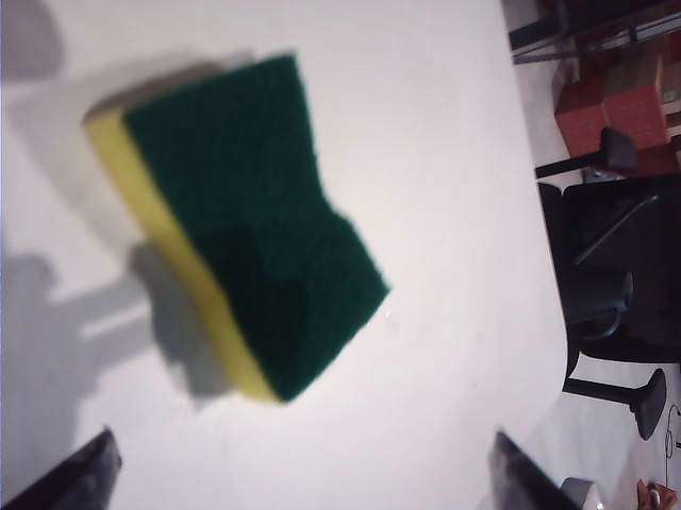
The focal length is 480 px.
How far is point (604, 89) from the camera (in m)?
2.434
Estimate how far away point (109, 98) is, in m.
0.153
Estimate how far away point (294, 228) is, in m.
0.174
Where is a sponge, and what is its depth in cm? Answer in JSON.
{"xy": [211, 164], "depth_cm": 14.8}
